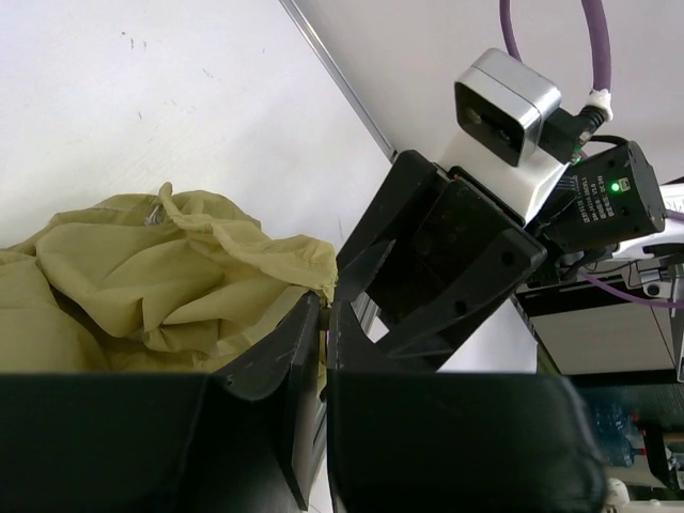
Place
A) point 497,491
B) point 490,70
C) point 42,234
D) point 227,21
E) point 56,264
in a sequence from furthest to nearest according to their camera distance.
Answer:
point 227,21, point 42,234, point 56,264, point 490,70, point 497,491

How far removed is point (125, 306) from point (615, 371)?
4.301 meters

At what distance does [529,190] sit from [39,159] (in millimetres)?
364

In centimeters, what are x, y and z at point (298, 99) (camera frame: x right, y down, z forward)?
(-6.3, -23.4, 61.1)

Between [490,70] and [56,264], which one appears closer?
[490,70]

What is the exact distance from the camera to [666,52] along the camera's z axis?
1.949 ft

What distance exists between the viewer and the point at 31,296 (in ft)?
0.835

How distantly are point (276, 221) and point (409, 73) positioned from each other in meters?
0.408

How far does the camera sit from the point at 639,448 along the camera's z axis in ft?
12.855

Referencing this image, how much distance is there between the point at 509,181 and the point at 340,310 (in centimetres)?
13.0

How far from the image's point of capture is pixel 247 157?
1.667ft

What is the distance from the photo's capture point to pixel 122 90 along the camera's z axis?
0.405 meters

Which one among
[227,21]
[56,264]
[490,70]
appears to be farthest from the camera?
[227,21]

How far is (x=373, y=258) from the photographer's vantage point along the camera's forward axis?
9.38 inches

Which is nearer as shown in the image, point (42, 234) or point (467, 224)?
point (467, 224)

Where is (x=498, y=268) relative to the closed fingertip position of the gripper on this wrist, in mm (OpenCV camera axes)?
(79, -13, 47)

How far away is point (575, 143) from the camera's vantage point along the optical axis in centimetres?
18.0

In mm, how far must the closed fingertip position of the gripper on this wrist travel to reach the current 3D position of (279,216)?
388

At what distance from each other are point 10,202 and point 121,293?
126mm

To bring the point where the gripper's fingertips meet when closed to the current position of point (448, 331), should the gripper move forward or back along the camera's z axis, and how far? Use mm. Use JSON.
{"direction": "forward", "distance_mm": 71}

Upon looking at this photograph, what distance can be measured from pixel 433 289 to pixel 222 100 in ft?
1.259

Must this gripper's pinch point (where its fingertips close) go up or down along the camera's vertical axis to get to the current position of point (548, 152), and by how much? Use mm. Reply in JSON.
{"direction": "up", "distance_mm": 67}

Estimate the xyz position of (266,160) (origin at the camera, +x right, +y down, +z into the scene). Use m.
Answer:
(-0.095, -0.126, 0.530)

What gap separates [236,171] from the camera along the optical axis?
49.0 cm

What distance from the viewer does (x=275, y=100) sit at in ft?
1.876

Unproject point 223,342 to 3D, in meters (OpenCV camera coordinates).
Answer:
(-0.085, 0.059, 0.301)

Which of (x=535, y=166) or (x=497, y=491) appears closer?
(x=497, y=491)
